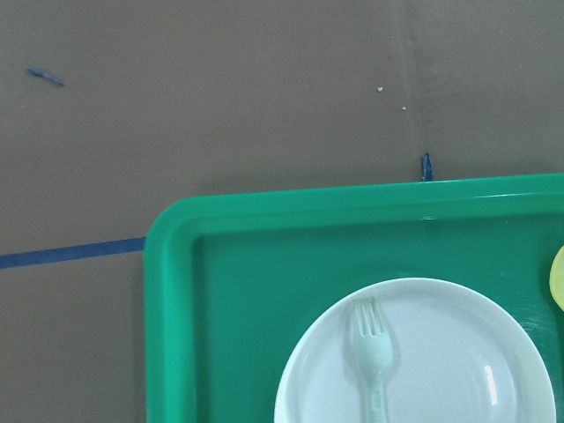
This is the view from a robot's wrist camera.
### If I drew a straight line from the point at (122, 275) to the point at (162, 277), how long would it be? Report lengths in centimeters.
5.2

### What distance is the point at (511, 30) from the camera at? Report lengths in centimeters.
31.0

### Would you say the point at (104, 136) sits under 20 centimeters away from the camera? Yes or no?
no

